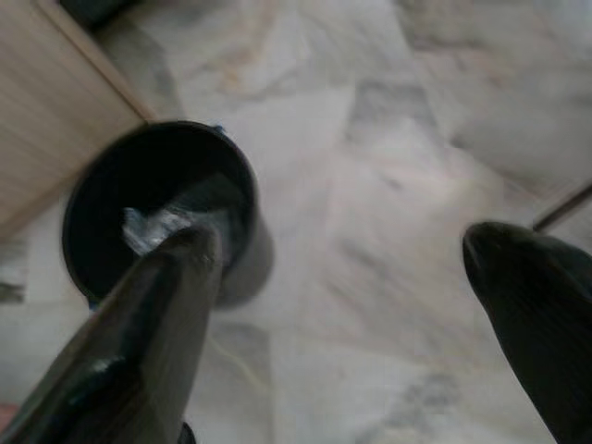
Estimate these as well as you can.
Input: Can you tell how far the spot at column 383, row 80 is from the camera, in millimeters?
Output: approximately 862 millimeters
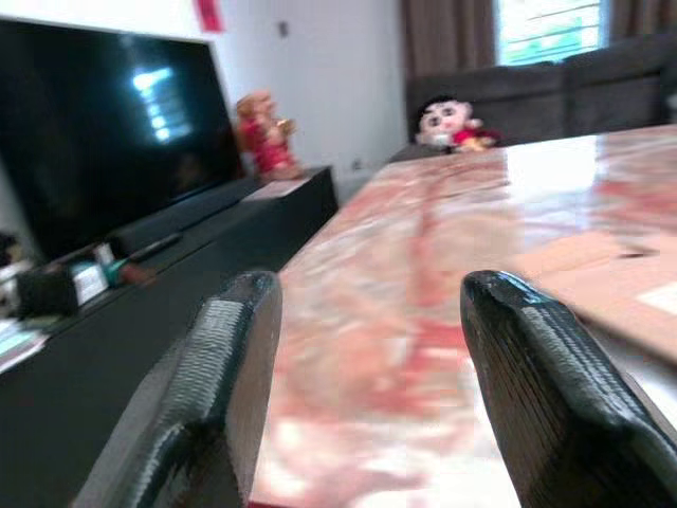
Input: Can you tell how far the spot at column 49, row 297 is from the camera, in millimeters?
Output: approximately 907 millimeters
